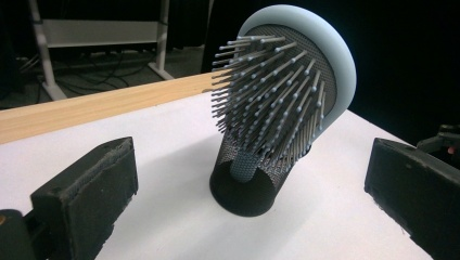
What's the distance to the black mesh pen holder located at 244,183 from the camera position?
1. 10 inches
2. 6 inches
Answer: 1. 10 inches
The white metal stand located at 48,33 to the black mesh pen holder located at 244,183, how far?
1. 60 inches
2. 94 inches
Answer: 1. 60 inches
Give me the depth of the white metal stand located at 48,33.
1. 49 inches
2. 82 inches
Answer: 1. 49 inches
